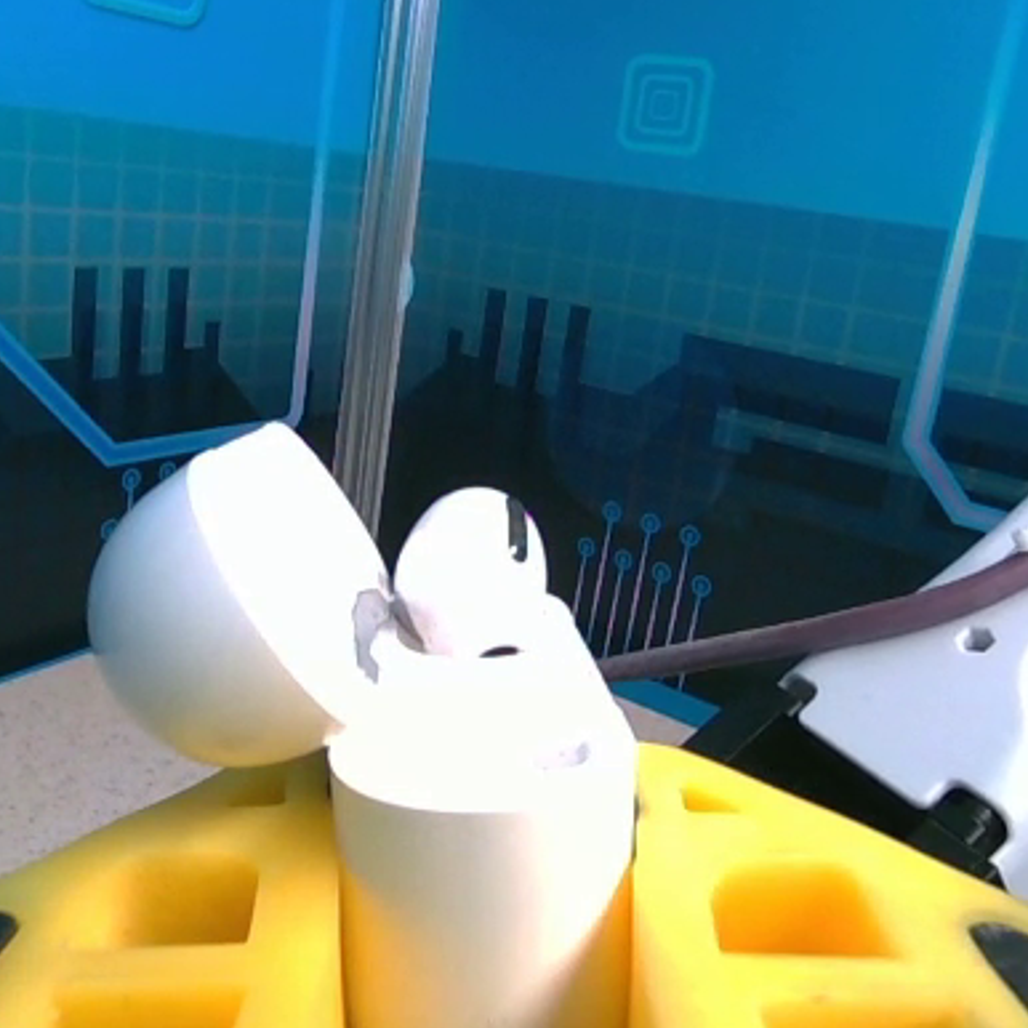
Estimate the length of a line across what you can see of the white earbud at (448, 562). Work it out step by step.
Real size ≈ 1.2 cm
Edge pixels: (409, 539), (515, 600)
Size in the image = √((515 - 409)² + (600 - 539)²) = 122 px
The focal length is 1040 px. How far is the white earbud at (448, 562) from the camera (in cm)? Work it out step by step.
Distance from the camera = focal length × real size / size in the image = 1040 × 1.2 / 122 = 10.2 cm
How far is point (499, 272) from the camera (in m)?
0.94
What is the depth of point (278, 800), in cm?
7.6
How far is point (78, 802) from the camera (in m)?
0.62
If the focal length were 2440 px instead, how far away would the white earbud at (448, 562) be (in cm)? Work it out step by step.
Distance from the camera = focal length × real size / size in the image = 2440 × 1.2 / 122 = 24.0 cm
